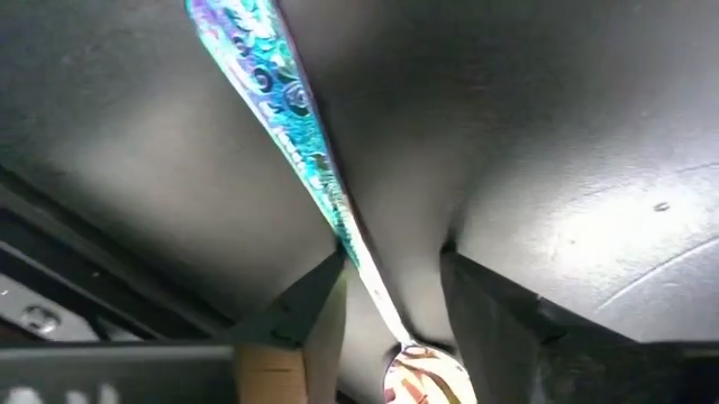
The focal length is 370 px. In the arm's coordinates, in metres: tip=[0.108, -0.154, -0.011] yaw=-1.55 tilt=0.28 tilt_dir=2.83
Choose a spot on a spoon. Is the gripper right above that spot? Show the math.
Spoon: pixel (243, 35)
Where the gripper would land: (396, 259)
Error right in the image ~ -0.036 m
Error up in the image ~ 0.064 m
Image right, in the arm's axes = (cos(yaw), sin(yaw)) = (cos(-1.55), sin(-1.55)) = (0.021, -1.000)
Image up, in the arm's axes = (-sin(yaw), cos(yaw)) = (1.000, 0.021)
Move = error right * image right + error up * image up = -0.036 * (0.021, -1.000) + 0.064 * (1.000, 0.021) = (0.063, 0.037) m
Target = tip + move = (0.108, -0.154) + (0.063, 0.037) = (0.171, -0.117) m
Distance to move = sqrt(0.063**2 + 0.037**2) = 0.073 m
Lined up (within 0.02 m)? 0.073 >= 0.02, so no
